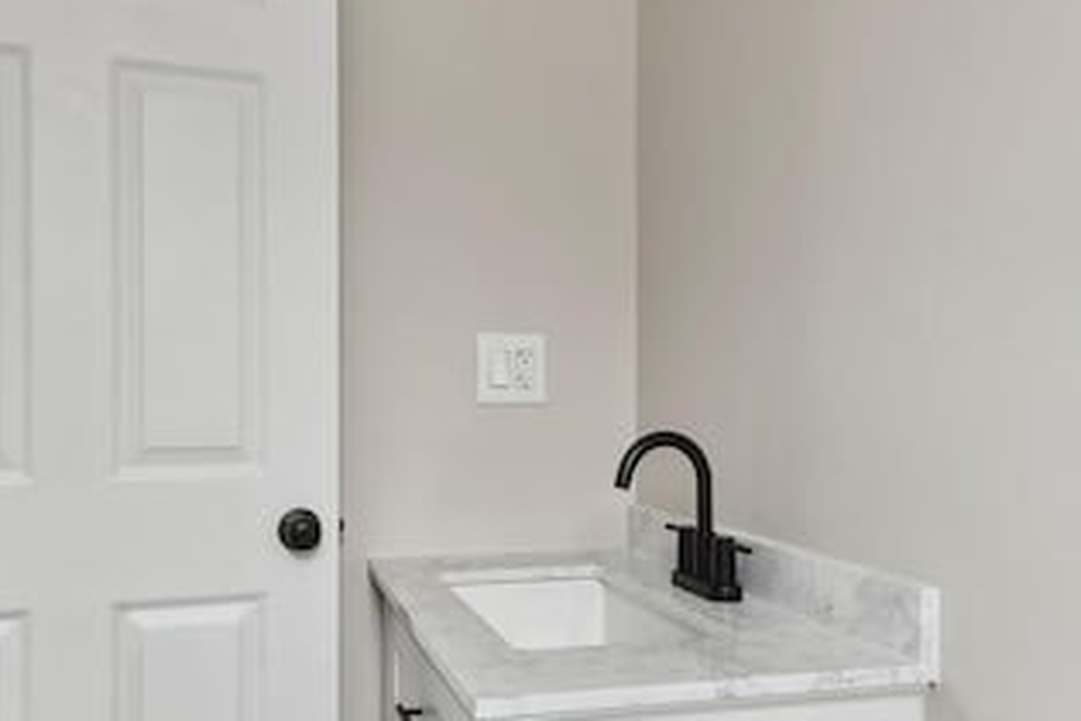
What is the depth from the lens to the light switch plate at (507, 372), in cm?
169.5
